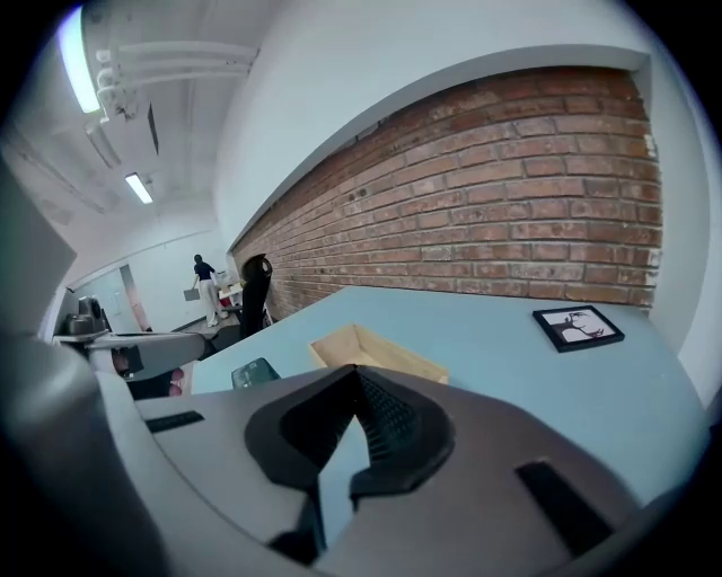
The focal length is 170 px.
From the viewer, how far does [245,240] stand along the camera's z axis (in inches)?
90.72

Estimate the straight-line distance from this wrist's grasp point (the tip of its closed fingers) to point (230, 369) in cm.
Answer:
52.4

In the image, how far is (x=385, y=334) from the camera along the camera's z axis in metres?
0.46

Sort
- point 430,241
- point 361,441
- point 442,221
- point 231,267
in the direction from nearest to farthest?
point 361,441
point 442,221
point 430,241
point 231,267

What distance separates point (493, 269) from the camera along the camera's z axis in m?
0.47

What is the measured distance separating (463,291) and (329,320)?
0.49 meters

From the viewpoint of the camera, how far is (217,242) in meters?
3.48

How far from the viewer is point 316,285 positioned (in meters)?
1.23

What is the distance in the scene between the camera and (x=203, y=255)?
3279mm

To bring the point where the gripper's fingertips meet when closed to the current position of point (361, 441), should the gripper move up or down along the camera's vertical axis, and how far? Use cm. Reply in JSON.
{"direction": "down", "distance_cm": 17.8}

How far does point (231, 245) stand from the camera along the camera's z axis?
263.8 cm

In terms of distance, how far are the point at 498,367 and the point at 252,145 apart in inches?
71.22

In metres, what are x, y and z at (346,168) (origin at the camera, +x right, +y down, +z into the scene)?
(-0.054, -0.537, 0.701)

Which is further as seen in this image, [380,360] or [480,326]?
[480,326]

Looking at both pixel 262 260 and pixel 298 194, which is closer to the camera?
pixel 298 194

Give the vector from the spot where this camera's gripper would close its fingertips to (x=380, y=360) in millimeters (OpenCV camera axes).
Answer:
(53, 106, 231)

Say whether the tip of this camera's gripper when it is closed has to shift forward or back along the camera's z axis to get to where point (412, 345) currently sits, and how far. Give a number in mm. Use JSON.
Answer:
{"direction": "forward", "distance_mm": 282}

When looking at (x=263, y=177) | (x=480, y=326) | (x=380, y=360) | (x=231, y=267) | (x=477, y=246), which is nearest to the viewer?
(x=380, y=360)

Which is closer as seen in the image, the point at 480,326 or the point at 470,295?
the point at 480,326

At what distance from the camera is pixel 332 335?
0.35 meters

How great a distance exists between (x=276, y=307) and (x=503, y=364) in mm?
2373

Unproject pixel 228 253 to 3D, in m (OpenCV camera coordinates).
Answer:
(-3.241, -0.780, 3.621)

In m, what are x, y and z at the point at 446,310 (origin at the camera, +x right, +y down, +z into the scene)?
(0.272, 0.082, 0.495)

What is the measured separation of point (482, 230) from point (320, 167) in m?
0.82

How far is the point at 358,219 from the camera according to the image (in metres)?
0.77

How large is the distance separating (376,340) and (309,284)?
1.06 meters

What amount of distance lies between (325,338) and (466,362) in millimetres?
293
